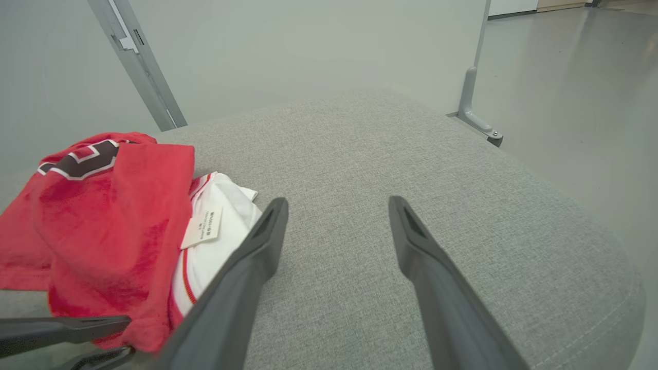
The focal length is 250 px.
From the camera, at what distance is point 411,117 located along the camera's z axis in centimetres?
34.8

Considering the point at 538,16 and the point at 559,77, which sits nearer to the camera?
the point at 559,77

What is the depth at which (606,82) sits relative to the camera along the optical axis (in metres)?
1.509

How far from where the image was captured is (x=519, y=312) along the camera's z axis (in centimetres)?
15.5

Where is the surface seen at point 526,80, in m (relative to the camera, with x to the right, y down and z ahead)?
(1.346, -0.699, 1.663)

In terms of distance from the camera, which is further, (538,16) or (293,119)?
(538,16)

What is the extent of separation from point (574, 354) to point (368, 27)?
71.6cm

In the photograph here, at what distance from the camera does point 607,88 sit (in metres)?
1.454

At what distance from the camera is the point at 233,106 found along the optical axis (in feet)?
2.103

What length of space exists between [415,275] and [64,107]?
30.30 inches

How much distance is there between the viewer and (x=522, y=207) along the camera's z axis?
213 mm

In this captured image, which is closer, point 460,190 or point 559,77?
point 460,190

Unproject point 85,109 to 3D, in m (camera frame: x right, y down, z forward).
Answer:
(-0.535, -0.166, 0.536)

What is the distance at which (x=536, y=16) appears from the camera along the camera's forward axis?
110.44 inches

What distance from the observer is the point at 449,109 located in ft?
2.961

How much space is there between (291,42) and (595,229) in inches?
24.94

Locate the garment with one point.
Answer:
(102, 215)

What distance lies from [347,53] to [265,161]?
1.668ft
